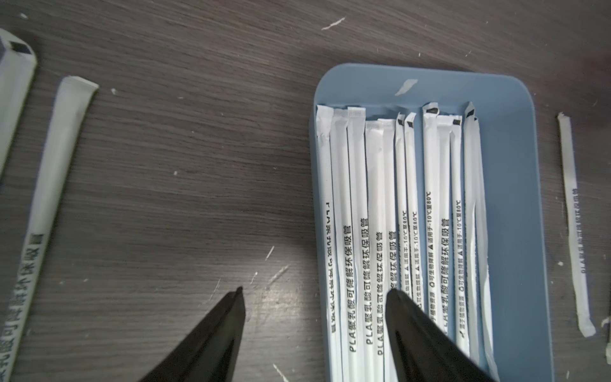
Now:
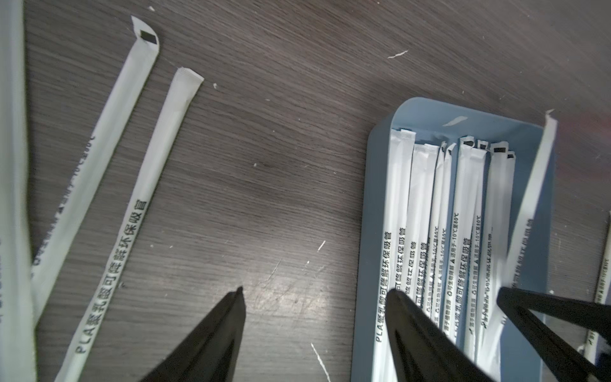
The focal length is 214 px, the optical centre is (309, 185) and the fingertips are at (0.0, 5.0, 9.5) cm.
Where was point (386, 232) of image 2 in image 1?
[345, 225]
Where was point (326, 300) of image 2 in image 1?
[284, 313]
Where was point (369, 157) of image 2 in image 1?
[311, 144]
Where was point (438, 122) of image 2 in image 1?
[386, 91]
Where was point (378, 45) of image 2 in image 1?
[307, 17]
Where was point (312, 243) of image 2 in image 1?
[259, 250]
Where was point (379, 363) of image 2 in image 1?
[357, 374]
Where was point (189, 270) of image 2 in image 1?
[112, 303]
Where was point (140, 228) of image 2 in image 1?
[42, 265]
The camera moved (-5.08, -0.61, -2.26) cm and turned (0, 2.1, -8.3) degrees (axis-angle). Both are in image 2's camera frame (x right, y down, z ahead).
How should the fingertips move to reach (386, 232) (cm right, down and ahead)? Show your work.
Match in image 1: (345, 225)
Lens distortion: small
With the camera's turn undone = (345, 225) rotated by (0, -2.1, 8.3) degrees = (331, 229)
Parallax in x = 331 - 386 = -55 px
Pixels from centre = 331 - 309 = 22 px
Depth = (focal length · move right - pixels from centre · move ahead) / parallax = (214 · (-5.08) - 22 · (-2.26)) / (-55) = (-1087.12 - (-49.72)) / (-55) = -1037.4 / (-55) = 18.9 cm
Right of the camera ≈ 6.8 cm
Down from the camera ≈ 3.9 cm
From the fingertips = (right, down, depth) - fingertips = (6.8, 3.9, 18.9) - (0.0, 5.0, 9.5) = (6.8, -1.1, 9.4) cm
Would the fingertips close on that exact spot? no
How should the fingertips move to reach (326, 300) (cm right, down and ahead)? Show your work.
Match in image 1: (284, 313)
Lens distortion: small
With the camera's turn undone = (284, 313) rotated by (0, -2.1, 8.3) degrees = (258, 308)
Parallax in x = 258 - 326 = -68 px
Pixels from centre = 258 - 309 = -51 px
Depth = (focal length · move right - pixels from centre · move ahead) / parallax = (214 · (-5.08) - (-51) · (-2.26)) / (-68) = (-1087.12 - 115.26) / (-68) = -1202.38 / (-68) = 17.7 cm
Right of the camera ≈ 1.4 cm
Down from the camera ≈ 9.0 cm
From the fingertips = (right, down, depth) - fingertips = (1.4, 9.0, 17.7) - (0.0, 5.0, 9.5) = (1.4, 4.0, 8.2) cm
Would the fingertips close on that exact spot? no
